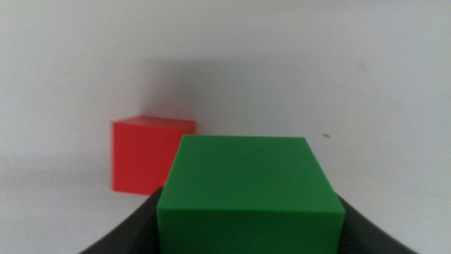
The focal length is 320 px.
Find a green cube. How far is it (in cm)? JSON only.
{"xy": [249, 202], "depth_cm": 9.0}
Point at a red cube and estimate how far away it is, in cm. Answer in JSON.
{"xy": [146, 136], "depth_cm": 21.6}
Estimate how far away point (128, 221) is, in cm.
9.1
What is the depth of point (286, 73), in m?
0.250
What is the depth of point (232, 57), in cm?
25.3
